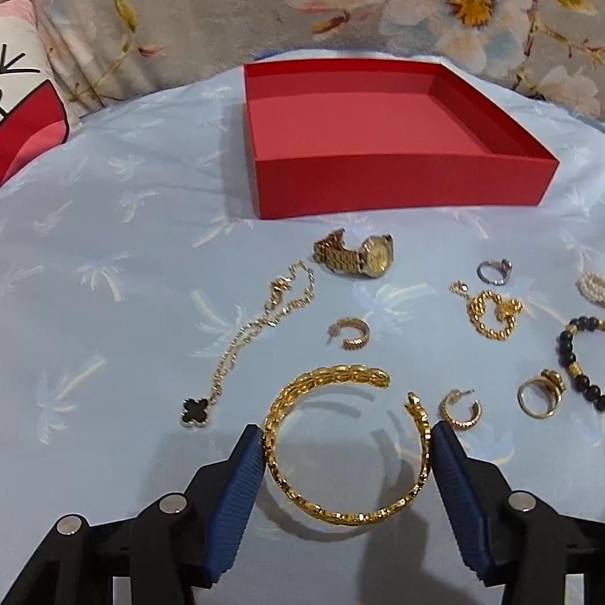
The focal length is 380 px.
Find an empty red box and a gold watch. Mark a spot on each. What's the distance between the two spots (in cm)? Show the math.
Empty red box: pixel (400, 180), depth ≈ 23.9 cm
Gold watch: pixel (357, 254), depth ≈ 19.6 cm
Gap in the image plane ≈ 6.9 cm
Depth gap = 23.9 − 19.6 = 4.3 cm
Straight-line distance = √(gap in the image plane² + depth gap²) = √(6.9² + 4.3²) = 8.1 cm
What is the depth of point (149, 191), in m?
0.268
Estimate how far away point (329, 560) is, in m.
0.110
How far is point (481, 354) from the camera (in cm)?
17.5
